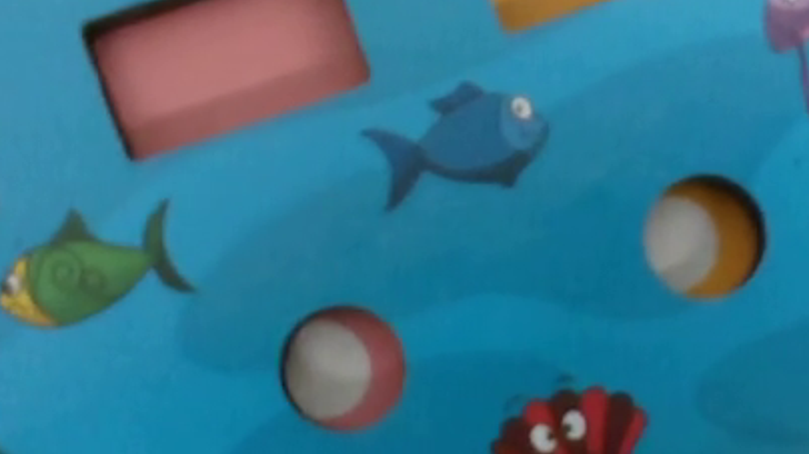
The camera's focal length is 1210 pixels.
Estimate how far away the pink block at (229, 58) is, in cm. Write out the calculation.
Physical span ≈ 2.4 cm
Endpoints: (110, 99), (349, 19)
Span in the image = √((349 - 110)² + (99 - 19)²) = 252 px
Distance from the camera = focal length × physical span / span in the image = 1210 × 2.4 / 252 = 11.5 cm
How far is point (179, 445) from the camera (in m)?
0.112
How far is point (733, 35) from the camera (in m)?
0.118
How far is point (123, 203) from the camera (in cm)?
11.2
